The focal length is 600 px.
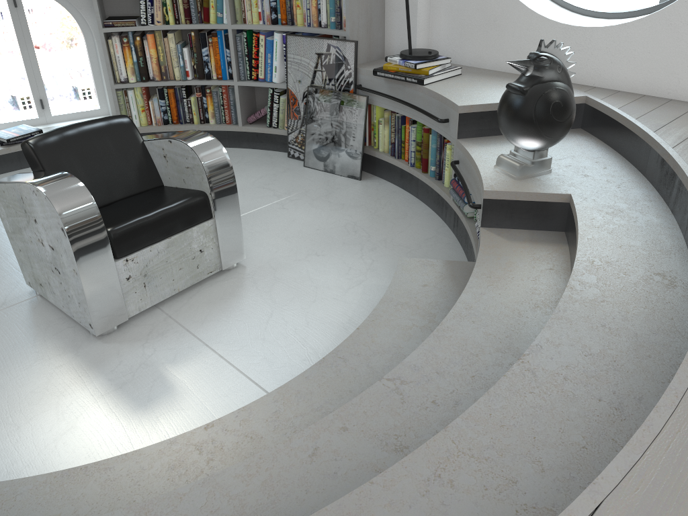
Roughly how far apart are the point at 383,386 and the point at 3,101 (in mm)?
29293

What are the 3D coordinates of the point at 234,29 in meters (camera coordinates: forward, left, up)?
(4.21, 0.77, 1.49)

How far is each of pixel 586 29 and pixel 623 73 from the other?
1.00ft

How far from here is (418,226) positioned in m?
3.35

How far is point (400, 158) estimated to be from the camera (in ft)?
12.5

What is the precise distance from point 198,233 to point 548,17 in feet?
7.32

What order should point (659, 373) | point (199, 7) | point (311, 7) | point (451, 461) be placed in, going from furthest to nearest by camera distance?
point (199, 7) > point (311, 7) > point (659, 373) > point (451, 461)

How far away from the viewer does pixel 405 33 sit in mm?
3863

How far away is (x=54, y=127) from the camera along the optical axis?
15.0 ft

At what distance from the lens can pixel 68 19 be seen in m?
27.1

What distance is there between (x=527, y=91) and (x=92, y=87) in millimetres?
29950

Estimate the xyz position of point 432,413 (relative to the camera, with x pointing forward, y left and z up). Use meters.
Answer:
(1.60, -0.24, -0.47)

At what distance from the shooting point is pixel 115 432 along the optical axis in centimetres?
203

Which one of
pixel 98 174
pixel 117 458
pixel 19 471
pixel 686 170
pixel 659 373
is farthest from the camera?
pixel 98 174

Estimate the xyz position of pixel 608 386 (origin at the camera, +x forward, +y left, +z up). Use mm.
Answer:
(1429, -635, -352)

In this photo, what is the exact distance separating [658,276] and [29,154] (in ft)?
8.37

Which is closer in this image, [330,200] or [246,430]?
[246,430]

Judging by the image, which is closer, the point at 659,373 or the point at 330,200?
the point at 659,373

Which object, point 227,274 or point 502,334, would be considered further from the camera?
point 227,274

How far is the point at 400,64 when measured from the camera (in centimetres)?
347

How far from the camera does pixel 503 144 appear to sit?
2963mm

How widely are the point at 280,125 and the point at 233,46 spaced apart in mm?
643

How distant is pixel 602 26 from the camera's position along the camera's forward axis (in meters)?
3.10
